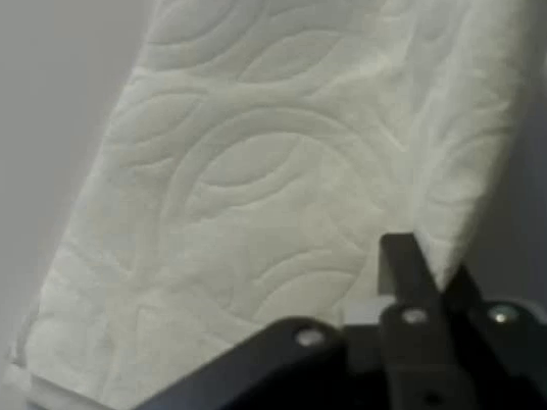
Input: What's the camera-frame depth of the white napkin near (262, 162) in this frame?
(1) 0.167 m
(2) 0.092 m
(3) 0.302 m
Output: 1
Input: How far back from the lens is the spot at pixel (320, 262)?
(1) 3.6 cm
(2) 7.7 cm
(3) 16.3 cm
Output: 3
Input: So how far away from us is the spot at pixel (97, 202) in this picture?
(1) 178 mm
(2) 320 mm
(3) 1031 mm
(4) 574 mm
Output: 1
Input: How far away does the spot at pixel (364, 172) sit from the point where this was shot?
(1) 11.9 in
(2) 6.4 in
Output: 2
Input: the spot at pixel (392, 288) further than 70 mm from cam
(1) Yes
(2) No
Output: 1
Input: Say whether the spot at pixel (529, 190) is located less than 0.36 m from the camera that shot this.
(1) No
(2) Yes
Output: 2
